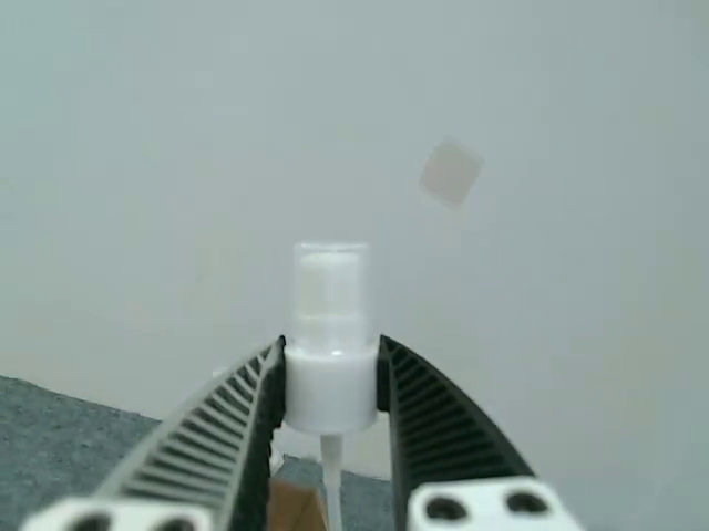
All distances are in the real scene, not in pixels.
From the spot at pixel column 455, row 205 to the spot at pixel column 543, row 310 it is 0.178 meters.
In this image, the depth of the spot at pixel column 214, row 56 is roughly 0.476 meters.
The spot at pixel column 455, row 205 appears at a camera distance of 0.564 meters.
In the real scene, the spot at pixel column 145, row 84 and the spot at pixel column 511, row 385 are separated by 0.528 meters, point to point.
